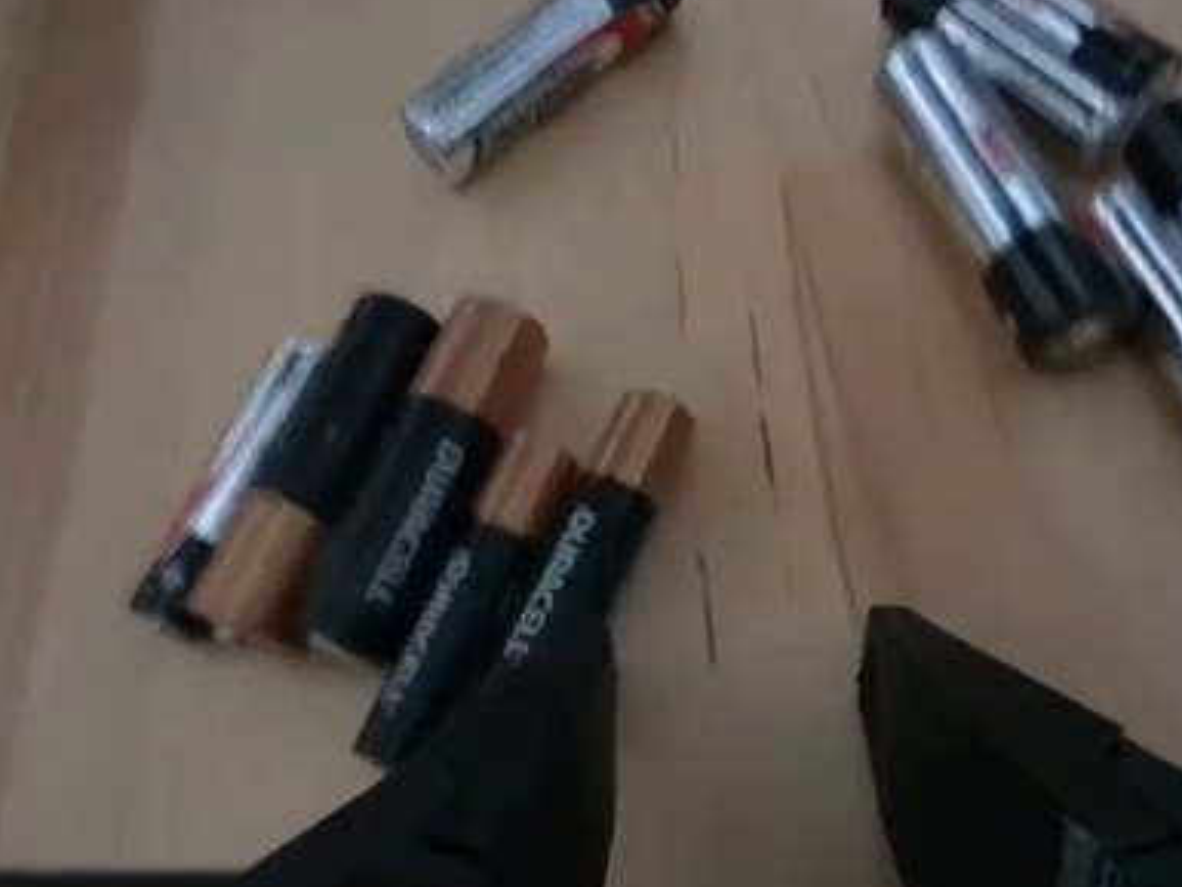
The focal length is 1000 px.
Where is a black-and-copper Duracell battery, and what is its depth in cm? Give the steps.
Location: (474, 391)
Edges: (334, 650), (518, 309)
Apparent span = √((518 - 334)² + (650 - 309)²) = 387 px
Physical span ≈ 4.8 cm
Depth = focal length × physical span / apparent span = 1000 × 4.8 / 387 = 12.4 cm
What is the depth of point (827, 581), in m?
0.116
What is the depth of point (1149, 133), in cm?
12.3
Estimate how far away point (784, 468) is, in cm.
12.4
